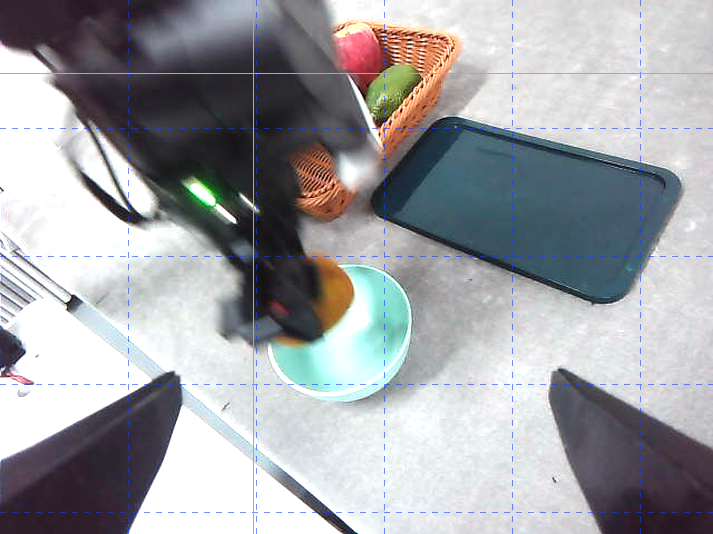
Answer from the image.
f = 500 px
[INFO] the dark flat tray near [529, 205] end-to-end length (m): 0.27
